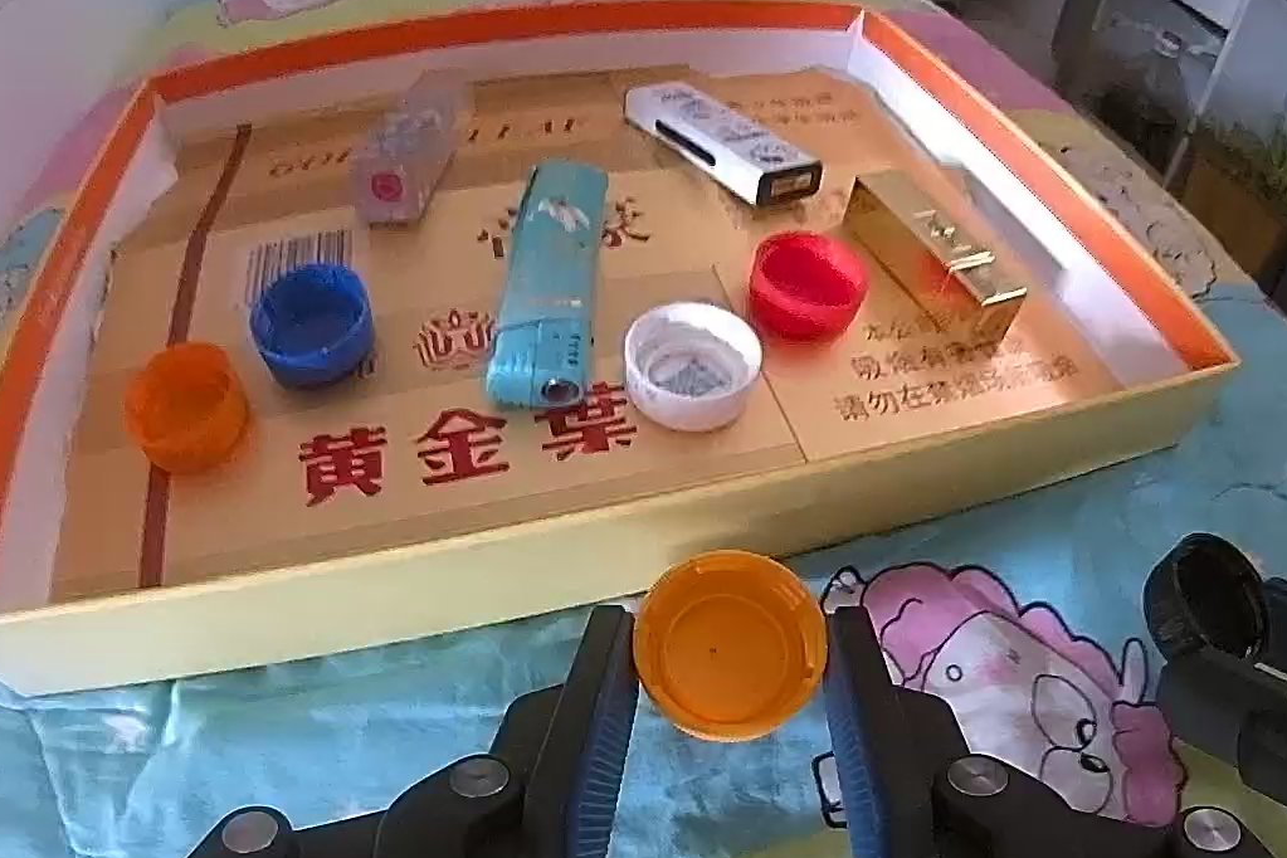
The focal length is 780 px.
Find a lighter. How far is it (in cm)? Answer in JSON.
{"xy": [549, 283], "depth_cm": 18.0}
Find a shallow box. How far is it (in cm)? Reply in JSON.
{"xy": [549, 573], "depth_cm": 12.9}
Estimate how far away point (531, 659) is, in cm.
13.5
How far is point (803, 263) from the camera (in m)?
0.21
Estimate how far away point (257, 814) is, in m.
0.07
